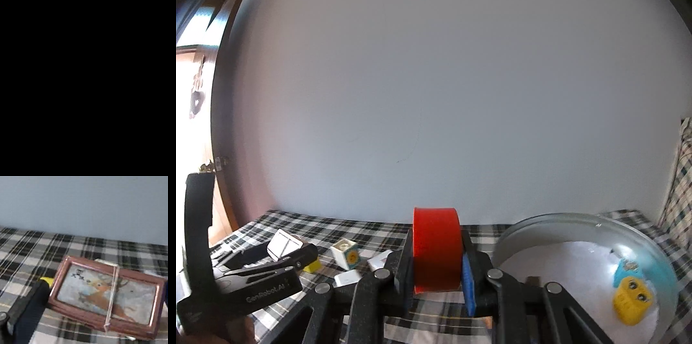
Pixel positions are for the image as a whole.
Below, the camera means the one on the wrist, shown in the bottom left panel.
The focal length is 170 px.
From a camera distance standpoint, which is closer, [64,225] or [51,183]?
[51,183]

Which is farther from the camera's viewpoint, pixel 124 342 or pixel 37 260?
pixel 37 260

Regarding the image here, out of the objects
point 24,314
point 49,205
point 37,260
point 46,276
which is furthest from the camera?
point 49,205

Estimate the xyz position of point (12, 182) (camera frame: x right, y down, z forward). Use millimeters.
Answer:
(-170, -168, 339)

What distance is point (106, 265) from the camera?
0.112m

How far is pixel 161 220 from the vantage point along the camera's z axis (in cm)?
33.5

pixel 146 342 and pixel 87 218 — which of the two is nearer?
pixel 146 342

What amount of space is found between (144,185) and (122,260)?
15.7 cm

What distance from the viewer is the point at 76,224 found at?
1.212 feet

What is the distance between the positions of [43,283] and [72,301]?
0.071 feet

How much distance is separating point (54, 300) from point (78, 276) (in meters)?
0.022

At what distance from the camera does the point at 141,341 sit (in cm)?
17.7

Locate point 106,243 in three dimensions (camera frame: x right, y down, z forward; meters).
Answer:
(0.048, -0.034, 0.356)

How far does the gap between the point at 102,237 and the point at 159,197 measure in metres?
0.152

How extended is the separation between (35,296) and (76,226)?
290mm

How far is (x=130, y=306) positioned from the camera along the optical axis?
3.84 inches

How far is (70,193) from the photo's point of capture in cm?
33.4

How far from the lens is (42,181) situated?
0.329 meters

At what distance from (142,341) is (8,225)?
38.3cm

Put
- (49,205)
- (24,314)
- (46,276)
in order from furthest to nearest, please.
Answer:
(49,205) → (46,276) → (24,314)

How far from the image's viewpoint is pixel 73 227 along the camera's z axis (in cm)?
37.5

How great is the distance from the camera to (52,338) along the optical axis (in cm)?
17.9

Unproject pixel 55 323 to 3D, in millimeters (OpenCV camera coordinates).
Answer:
(-36, 77, 195)
